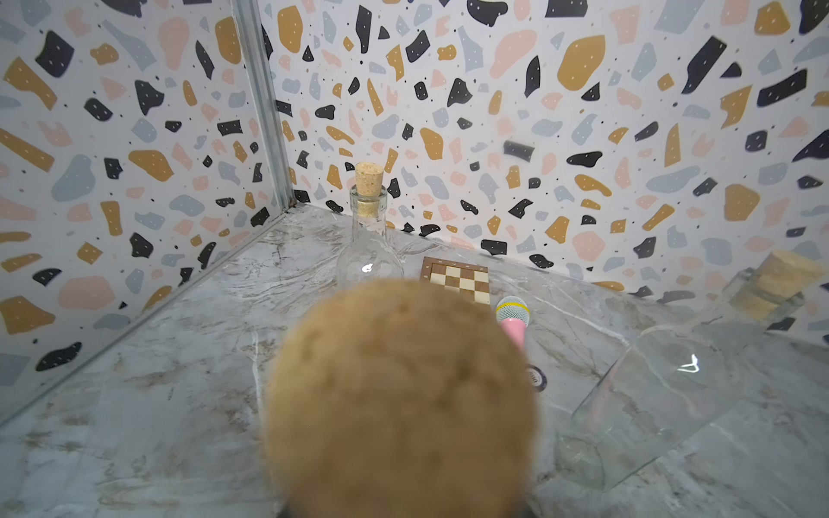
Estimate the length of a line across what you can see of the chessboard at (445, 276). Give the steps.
True size ≈ 11.8 cm
Edge pixels: (421, 271), (489, 286)
Apparent size = √((489 − 421)² + (286 − 271)²) = 70 px
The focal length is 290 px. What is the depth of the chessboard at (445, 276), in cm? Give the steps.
Distance = focal length × true size / apparent size = 290 × 11.8 / 70 = 48.9 cm
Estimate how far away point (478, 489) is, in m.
0.064
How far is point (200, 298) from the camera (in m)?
0.471
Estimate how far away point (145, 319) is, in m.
0.447
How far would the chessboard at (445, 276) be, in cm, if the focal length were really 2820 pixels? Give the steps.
Distance = focal length × true size / apparent size = 2820 × 11.8 / 70 = 475.4 cm
